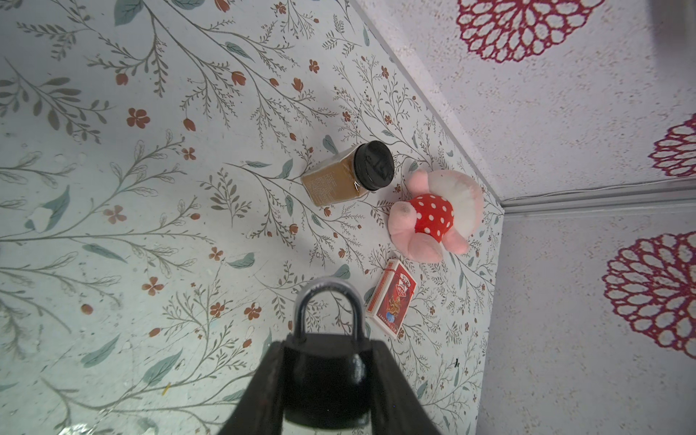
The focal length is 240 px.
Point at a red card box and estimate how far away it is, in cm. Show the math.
Location: (395, 290)
Edge pixels: (379, 326), (404, 266)
Span in pixels = sqrt((404 - 379)**2 + (326 - 266)**2) = 65 px
Actual span ~ 9.0 cm
Depth = focal length * actual span / span in pixels = 240 * 9.0 / 65 = 33.2 cm
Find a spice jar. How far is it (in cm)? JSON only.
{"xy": [359, 171], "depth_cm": 22.3}
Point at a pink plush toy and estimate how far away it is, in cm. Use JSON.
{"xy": [443, 213], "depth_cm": 35.8}
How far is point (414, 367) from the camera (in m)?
0.396
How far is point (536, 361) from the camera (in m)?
0.514
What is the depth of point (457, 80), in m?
0.469
